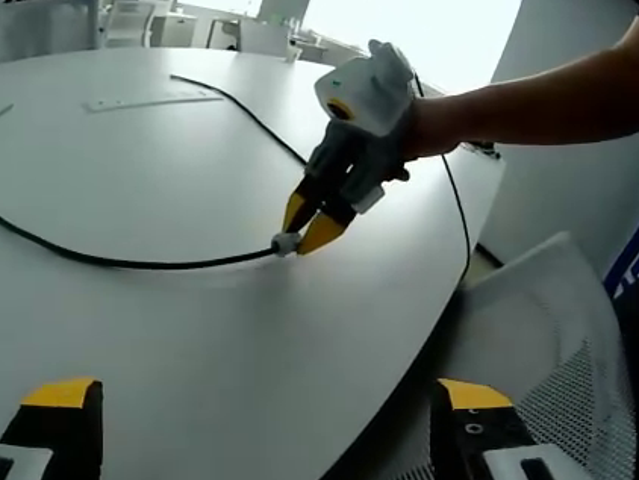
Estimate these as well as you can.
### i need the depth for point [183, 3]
approx. 345.2 cm

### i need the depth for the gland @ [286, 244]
approx. 29.5 cm

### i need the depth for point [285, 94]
approx. 81.8 cm

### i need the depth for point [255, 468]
approx. 15.7 cm

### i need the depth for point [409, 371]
approx. 28.0 cm

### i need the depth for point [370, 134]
approx. 26.9 cm

